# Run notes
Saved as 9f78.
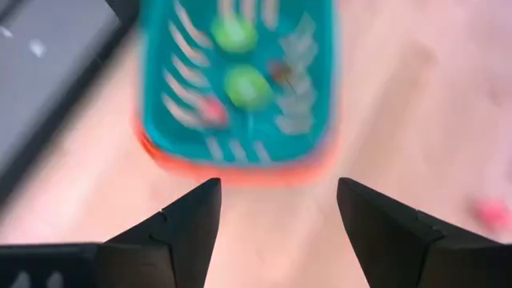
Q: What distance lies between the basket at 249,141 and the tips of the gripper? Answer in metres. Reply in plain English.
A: From the fingertips, the distance to the basket at 249,141 comes to 0.190 m.
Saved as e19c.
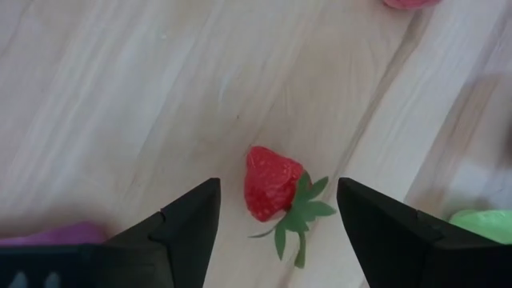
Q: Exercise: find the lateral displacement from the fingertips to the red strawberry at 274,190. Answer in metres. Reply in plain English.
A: With respect to the gripper tips, the lateral displacement of the red strawberry at 274,190 is 0.004 m left.
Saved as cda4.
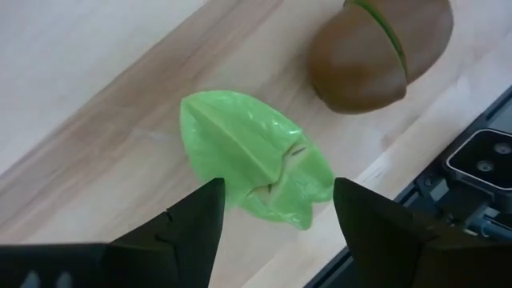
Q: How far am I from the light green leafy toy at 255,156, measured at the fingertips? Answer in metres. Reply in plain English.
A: The gap from the gripper tips to the light green leafy toy at 255,156 is around 0.018 m.
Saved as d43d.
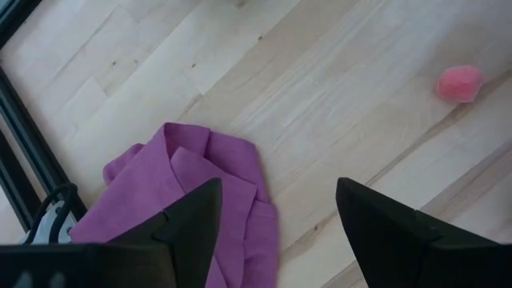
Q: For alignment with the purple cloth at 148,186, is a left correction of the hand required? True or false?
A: true
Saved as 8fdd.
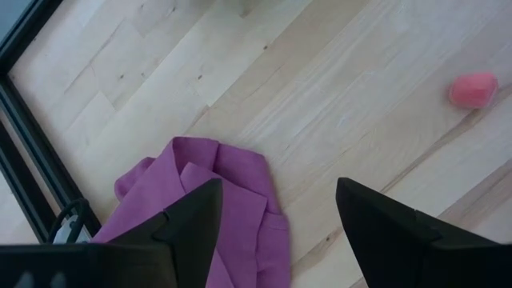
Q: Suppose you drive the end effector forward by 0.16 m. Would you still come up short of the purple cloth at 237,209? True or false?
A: false
